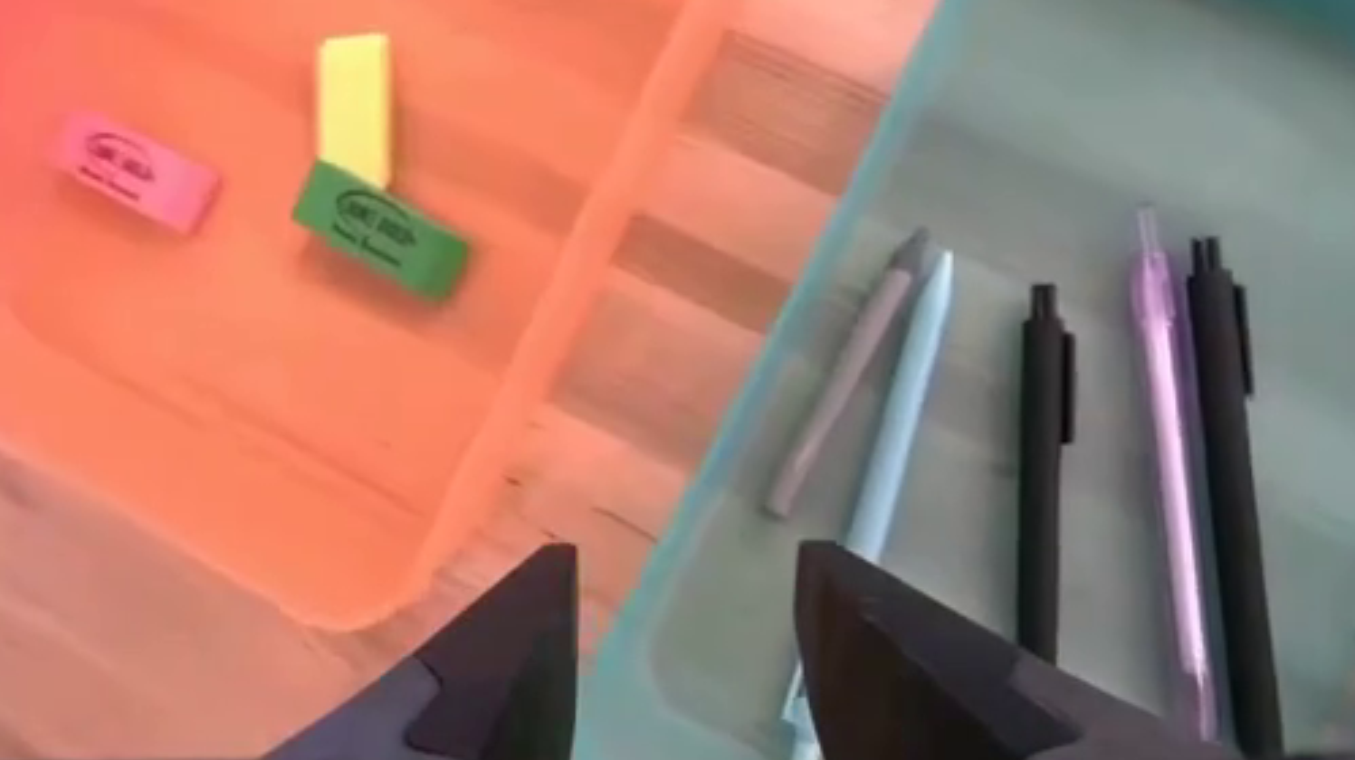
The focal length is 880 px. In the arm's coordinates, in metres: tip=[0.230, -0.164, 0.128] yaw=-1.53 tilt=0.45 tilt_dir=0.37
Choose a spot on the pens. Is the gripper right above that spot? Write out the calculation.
Pens: at (1044, 468)
Going straight down, the gripper lands at: (729, 526)
Error right in the picture ≈ 0.082 m
Error up in the picture ≈ 0.017 m
Picture right, in the arm's axes = (cos(yaw), sin(yaw)) = (cos(-1.53), sin(-1.53)) = (0.041, -0.999)
Picture up, in the arm's axes = (-sin(yaw), cos(yaw)) = (0.999, 0.041)
Move = error right × picture right + error up × picture up = 0.082 × (0.041, -0.999) + 0.017 × (0.999, 0.041) = (0.020, -0.081) m
Goal = tip + move = (0.230, -0.164) + (0.020, -0.081) = (0.250, -0.245) m
Length of the move = √(0.020² + (-0.081)²) = 0.083 m
Lined up (within 0.02 m)? 0.083 ≥ 0.02, so no
